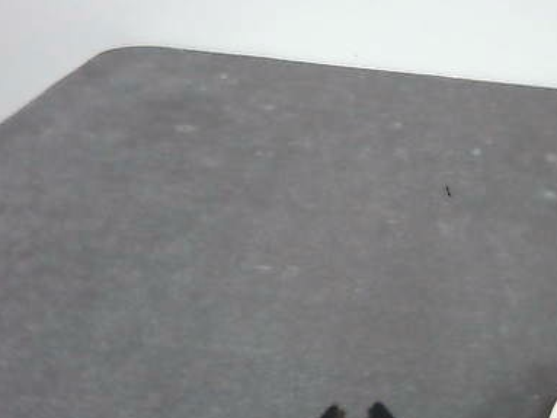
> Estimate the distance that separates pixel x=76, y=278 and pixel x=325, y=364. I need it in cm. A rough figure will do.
About 15 cm.
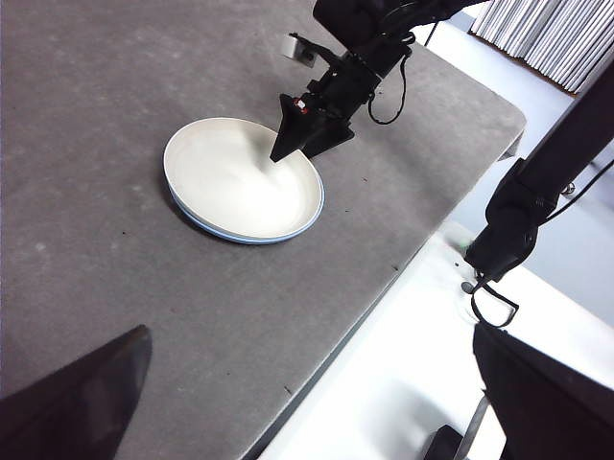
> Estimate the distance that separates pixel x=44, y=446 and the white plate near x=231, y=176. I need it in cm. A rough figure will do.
About 51 cm.
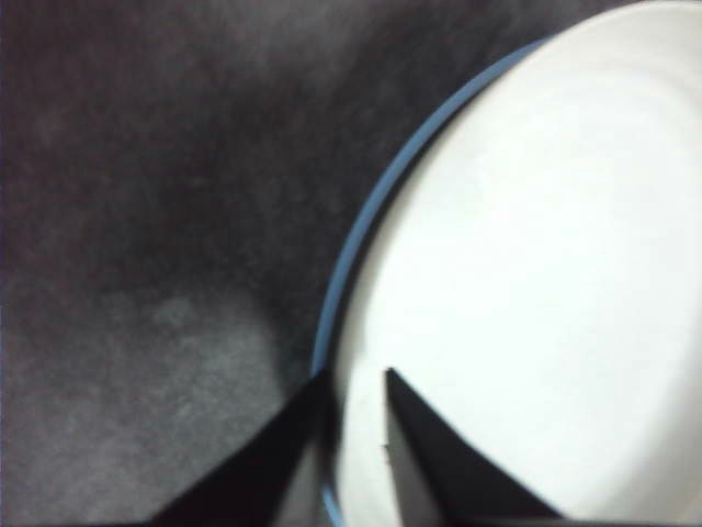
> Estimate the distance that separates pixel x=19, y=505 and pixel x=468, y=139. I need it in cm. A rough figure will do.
About 15 cm.
